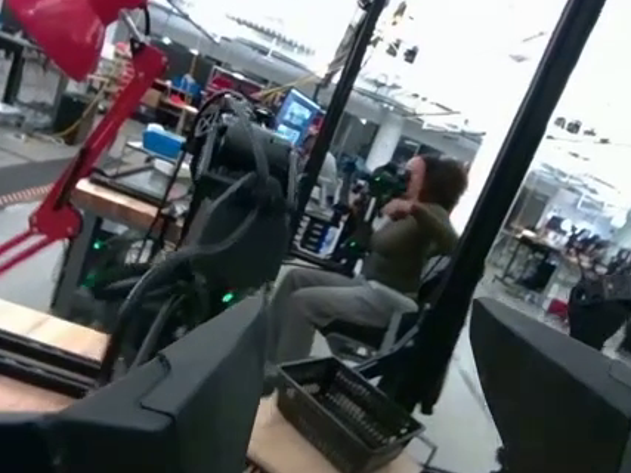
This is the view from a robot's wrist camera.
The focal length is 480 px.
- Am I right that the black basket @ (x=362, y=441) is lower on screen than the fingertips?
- yes
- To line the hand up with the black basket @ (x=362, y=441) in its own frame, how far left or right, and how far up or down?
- right: 19 mm and down: 319 mm
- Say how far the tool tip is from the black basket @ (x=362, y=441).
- approximately 441 mm
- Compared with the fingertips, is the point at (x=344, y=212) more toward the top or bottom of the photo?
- top
